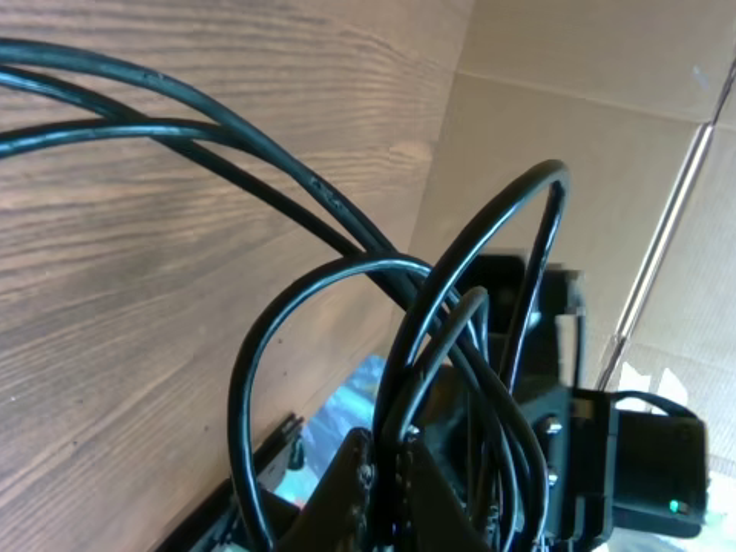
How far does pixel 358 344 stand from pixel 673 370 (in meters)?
0.581

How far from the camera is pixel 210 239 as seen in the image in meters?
0.390

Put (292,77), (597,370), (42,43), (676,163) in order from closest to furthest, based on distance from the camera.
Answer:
(42,43), (292,77), (676,163), (597,370)

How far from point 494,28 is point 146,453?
80.5 centimetres

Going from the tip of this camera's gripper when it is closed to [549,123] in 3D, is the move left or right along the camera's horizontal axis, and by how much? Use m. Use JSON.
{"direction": "right", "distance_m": 0.308}

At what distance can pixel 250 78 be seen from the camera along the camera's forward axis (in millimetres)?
365

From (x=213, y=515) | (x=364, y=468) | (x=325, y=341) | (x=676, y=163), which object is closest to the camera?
(x=364, y=468)

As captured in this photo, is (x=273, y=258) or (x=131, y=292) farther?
(x=273, y=258)

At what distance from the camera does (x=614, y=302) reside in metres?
0.886

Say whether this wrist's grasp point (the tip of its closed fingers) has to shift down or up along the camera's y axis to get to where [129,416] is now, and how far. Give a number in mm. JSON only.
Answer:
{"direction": "down", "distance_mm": 70}

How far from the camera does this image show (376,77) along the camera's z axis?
0.566 m

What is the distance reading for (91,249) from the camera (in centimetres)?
29.0

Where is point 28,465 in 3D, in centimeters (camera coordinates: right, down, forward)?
(-20.1, 11.2, 30.2)

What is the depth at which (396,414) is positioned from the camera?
0.094 m

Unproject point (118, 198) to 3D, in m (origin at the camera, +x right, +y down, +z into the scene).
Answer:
(-0.144, -0.045, 0.295)

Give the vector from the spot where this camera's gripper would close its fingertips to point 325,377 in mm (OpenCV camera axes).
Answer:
(-69, 126, 691)

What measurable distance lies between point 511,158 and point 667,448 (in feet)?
2.275

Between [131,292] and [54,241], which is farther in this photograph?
[131,292]

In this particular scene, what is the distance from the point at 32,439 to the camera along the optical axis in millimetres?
298

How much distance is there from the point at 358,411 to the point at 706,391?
719mm

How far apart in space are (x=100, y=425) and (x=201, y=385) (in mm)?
110

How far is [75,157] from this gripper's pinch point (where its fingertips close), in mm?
245

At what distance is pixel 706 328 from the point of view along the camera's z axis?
33.22 inches

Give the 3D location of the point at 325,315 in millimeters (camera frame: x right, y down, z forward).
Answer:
(-57, 53, 686)

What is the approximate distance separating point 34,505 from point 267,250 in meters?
0.257

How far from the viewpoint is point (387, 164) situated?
0.703 meters

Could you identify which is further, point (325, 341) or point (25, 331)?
point (325, 341)
